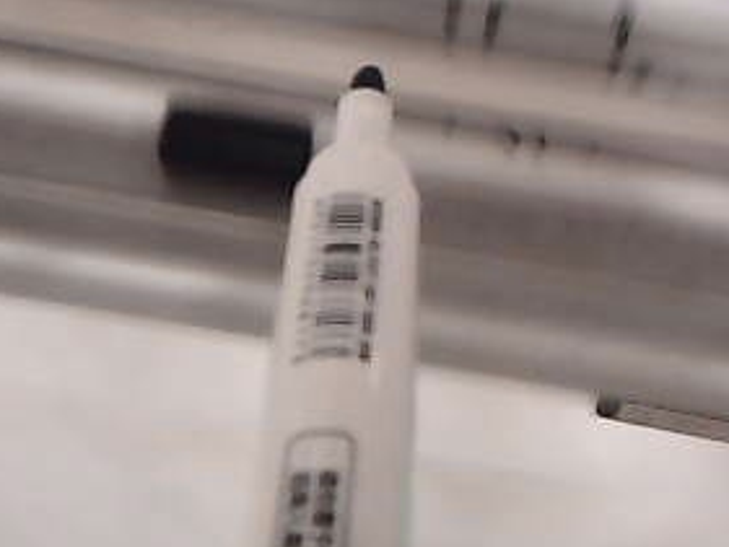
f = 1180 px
Looking at this photo, would you say the surface at (x=670, y=1) is nearer to the camera than the surface at (x=315, y=410)? (Y/N)
Answer:
N
Is it the surface at (x=294, y=270) or the surface at (x=79, y=346) that's closer to the camera?
Answer:
Between the surface at (x=294, y=270) and the surface at (x=79, y=346), the one that comes first in depth is the surface at (x=294, y=270).
Estimate how far from the lens the surface at (x=71, y=200) is. Give it in centimetres.
Answer:
The camera's distance to the surface at (x=71, y=200) comes out to 25.3 centimetres.
hey which is further back, the surface at (x=439, y=234) or the surface at (x=657, y=504)
Answer:
Between the surface at (x=439, y=234) and the surface at (x=657, y=504), the one lying at greater depth is the surface at (x=657, y=504).
What is the Euclidean distance between the surface at (x=670, y=1) and the surface at (x=439, y=234)? Give it in centimetres.
Answer:
A straight line from the surface at (x=670, y=1) to the surface at (x=439, y=234) would be 7.1 centimetres long.
distance from the surface at (x=79, y=346) to the surface at (x=294, y=270)? Give it in centimetres.
Answer:
The distance of the surface at (x=79, y=346) from the surface at (x=294, y=270) is about 54.9 centimetres.
